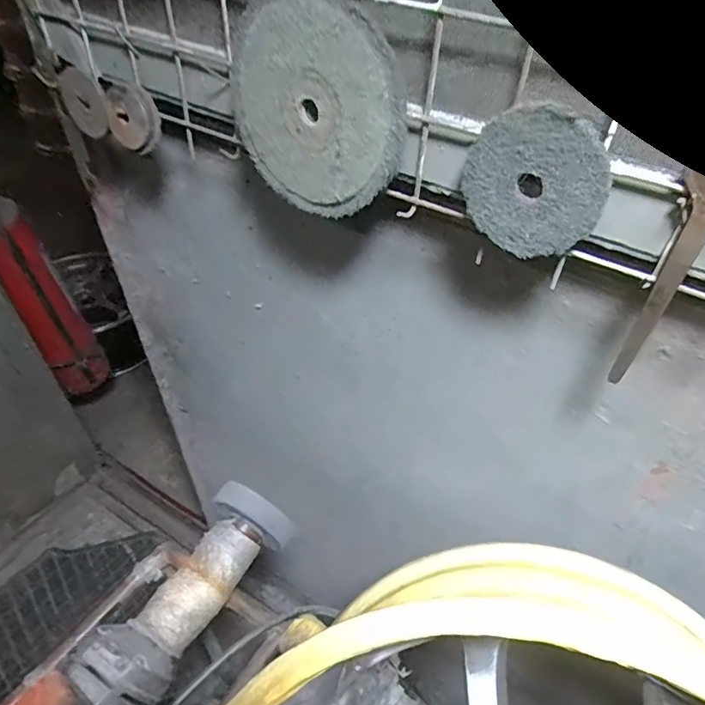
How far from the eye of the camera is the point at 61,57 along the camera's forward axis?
0.474m

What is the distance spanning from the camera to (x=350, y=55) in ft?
1.035

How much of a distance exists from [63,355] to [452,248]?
126.1 centimetres

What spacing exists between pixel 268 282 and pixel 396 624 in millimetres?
382

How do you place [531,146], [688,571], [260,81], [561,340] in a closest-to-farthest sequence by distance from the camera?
1. [531,146]
2. [260,81]
3. [561,340]
4. [688,571]

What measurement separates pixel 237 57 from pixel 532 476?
458 mm

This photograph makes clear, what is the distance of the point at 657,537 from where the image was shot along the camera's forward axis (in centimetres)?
47.2

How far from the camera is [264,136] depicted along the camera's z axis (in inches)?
15.03

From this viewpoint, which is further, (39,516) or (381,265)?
(39,516)

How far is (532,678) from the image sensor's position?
0.665 m

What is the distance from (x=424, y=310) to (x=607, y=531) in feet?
0.974

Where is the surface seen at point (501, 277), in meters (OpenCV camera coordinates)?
(0.124, -0.061, 0.423)

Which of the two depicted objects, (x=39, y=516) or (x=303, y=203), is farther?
(x=39, y=516)

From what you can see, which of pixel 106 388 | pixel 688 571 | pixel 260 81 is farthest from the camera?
pixel 106 388

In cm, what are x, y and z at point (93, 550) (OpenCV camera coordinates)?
(-65.3, 50.1, 129.4)

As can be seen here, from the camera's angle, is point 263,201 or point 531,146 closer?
point 531,146

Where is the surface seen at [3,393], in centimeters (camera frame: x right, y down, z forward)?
(-83.8, 10.3, 127.4)

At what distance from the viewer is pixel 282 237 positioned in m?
0.529

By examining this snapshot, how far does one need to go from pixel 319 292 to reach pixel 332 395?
16.8 cm

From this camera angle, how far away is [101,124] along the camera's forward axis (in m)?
0.490

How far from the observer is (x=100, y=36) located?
0.493 m

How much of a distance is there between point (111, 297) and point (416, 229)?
4.892 feet

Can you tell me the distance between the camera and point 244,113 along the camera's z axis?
38.0cm
